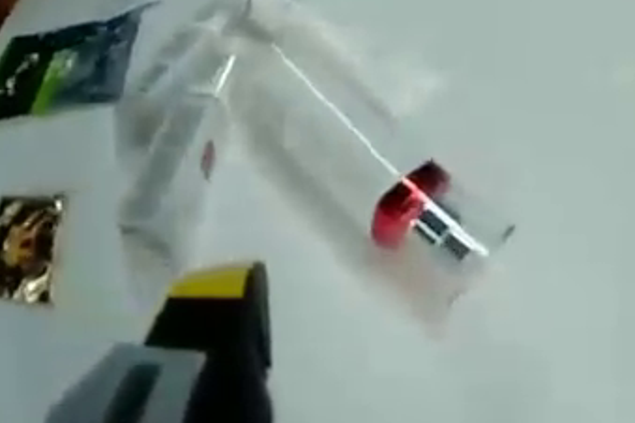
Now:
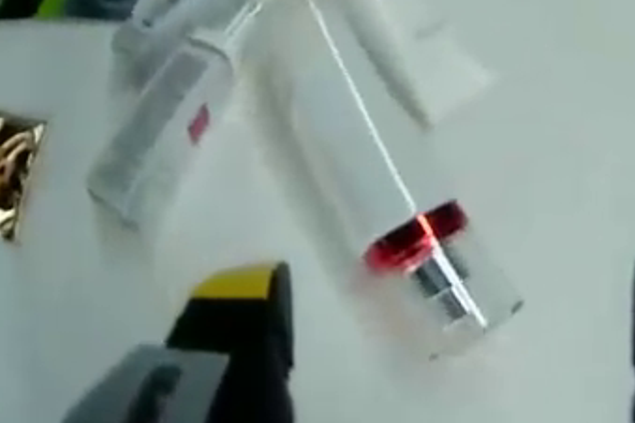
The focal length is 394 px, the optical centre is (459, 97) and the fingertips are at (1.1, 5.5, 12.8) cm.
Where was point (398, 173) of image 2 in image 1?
[379, 152]
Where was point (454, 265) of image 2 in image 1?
[446, 210]
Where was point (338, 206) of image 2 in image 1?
[339, 197]
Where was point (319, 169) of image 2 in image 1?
[315, 172]
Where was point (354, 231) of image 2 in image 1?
[355, 209]
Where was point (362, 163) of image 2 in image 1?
[349, 153]
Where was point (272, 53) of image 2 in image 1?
[257, 90]
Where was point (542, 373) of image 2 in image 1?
[554, 298]
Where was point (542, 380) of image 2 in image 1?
[556, 305]
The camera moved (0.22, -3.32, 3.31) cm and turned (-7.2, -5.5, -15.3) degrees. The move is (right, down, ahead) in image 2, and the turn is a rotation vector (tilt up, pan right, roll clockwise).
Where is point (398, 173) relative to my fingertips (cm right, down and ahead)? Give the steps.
Match in image 1: (379, 152)
Lens distortion: small
Without the rotation = (379, 152) rotated by (7.2, 5.5, 15.3) degrees = (413, 85)
Disparity in y = 85 - 173 = -88 px
Pixels from centre = 85 - 97 = -12 px
Depth = (focal length · move down - pixels from centre · move ahead) / disparity = (394 · (-3.32) - (-12) · 3.31) / (-88) = (-1308.08 - (-39.72)) / (-88) = -1268.36 / (-88) = 14.4 cm
Right of the camera = (x - centre x) · depth / focal length = (398 - 459) · 14.4 / 394 = -2.2 cm
Down from the camera = (y - centre y) · depth / focal length = (173 - 97) · 14.4 / 394 = 2.8 cm
Offset = (right, down, depth) - fingertips = (-2.2, 2.8, 14.4) - (1.1, 5.5, 12.8) = (-3.3, -2.7, 1.6) cm
Between the fingers? no
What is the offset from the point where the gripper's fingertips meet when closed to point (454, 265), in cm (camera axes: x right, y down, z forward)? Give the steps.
Match in image 1: (446, 210)
Lens distortion: small
Without the rotation = (446, 210) rotated by (7.2, 5.5, 15.3) degrees = (461, 156)
Disparity in y = 156 - 265 = -109 px
Pixels from centre = 156 - 97 = 59 px
Depth = (focal length · move down - pixels from centre · move ahead) / disparity = (394 · (-3.32) - 59 · 3.31) / (-109) = (-1308.08 - 195.29) / (-109) = -1503.37 / (-109) = 13.8 cm
Right of the camera ≈ -0.2 cm
Down from the camera ≈ 6.3 cm
Offset = (right, down, depth) - fingertips = (-0.2, 6.3, 13.8) - (1.1, 5.5, 12.8) = (-1.3, 0.8, 1.0) cm
Between the fingers? maybe
